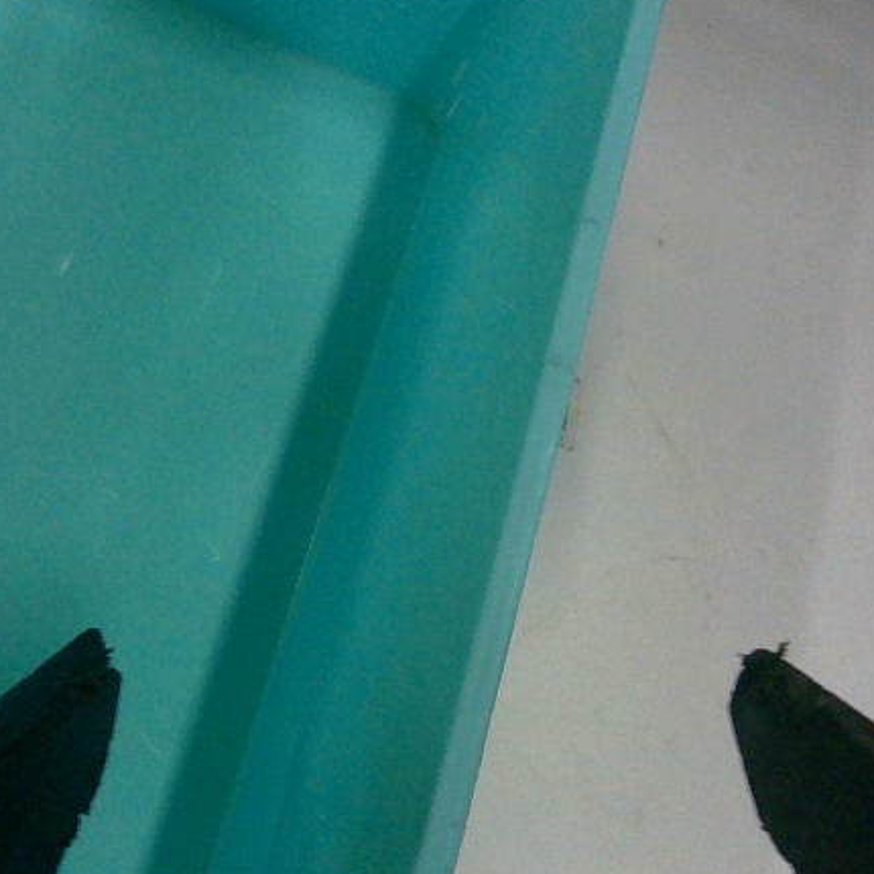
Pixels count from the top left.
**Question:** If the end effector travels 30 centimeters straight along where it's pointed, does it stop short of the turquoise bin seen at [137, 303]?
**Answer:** No

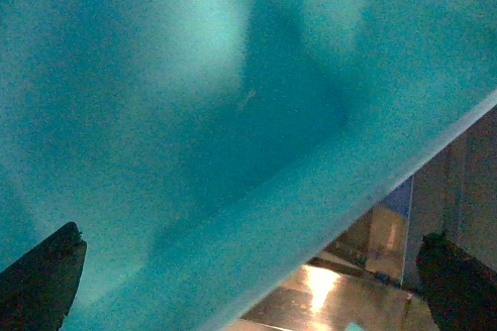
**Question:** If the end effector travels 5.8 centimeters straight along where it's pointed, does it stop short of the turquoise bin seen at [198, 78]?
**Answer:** Yes

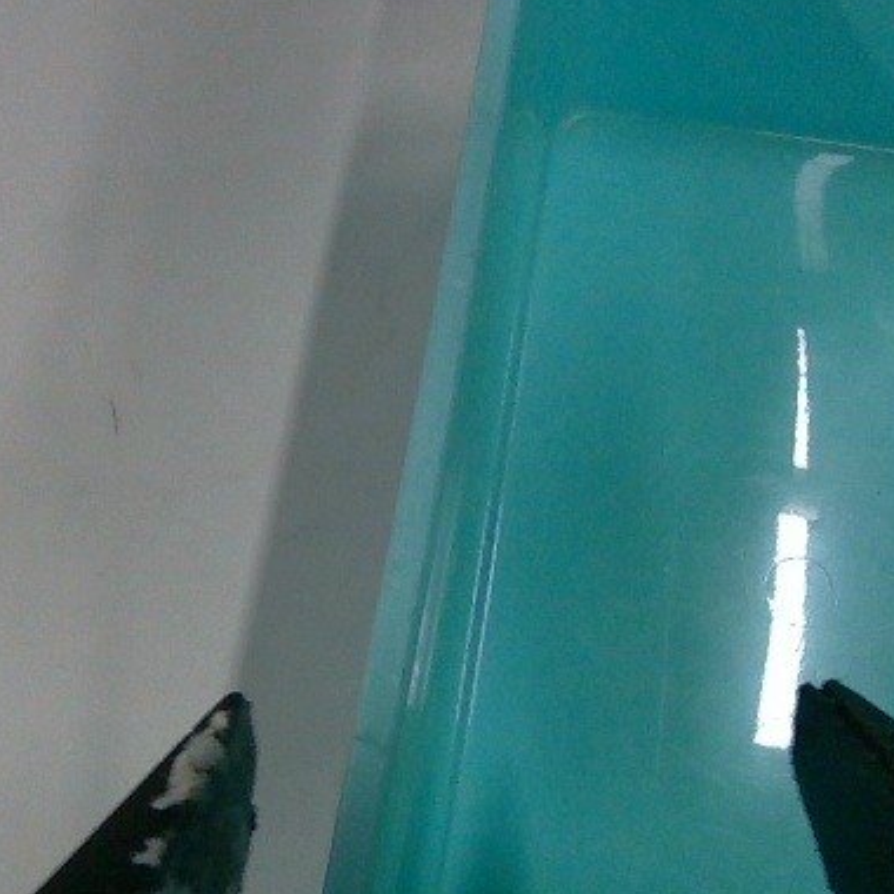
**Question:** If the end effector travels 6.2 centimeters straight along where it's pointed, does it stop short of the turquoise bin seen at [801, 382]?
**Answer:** Yes

